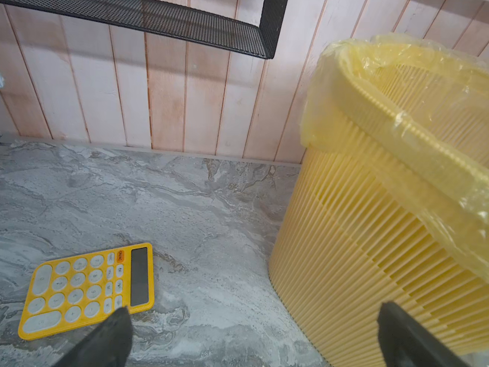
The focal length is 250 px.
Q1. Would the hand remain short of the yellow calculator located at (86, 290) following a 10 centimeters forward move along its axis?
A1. yes

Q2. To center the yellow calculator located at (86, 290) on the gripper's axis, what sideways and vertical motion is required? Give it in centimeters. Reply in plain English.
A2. The alignment correction needed for the yellow calculator located at (86, 290) in the tool frame is 20.7 centimeters to the left and 16.9 centimeters down.

